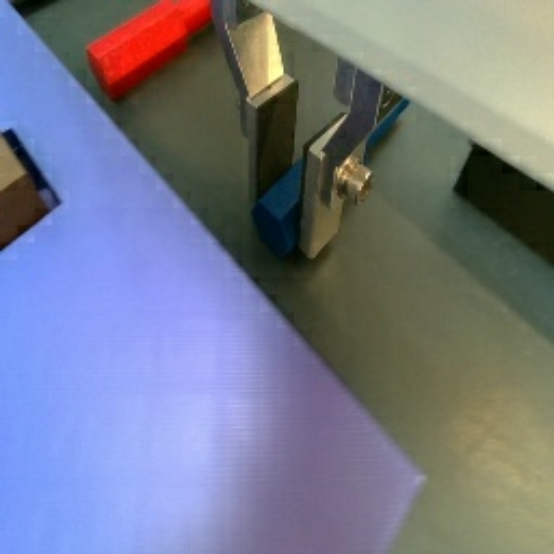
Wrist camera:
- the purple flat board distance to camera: 7.0 cm
